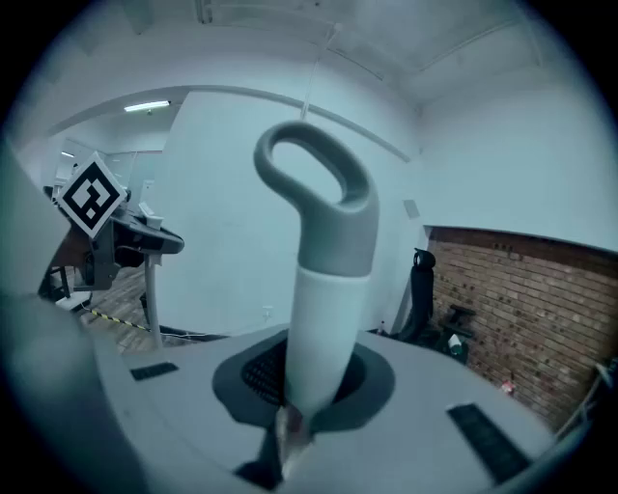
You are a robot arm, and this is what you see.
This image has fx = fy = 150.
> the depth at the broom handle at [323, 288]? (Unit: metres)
Roughly 0.063 metres.
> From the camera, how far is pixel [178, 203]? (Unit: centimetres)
Roughly 79.9 centimetres.
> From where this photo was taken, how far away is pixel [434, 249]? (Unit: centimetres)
Roughly 130.7 centimetres.
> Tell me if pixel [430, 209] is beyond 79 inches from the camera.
Nope.
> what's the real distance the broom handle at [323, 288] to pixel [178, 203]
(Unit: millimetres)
Roughly 1232 millimetres.
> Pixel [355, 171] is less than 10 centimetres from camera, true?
Yep.
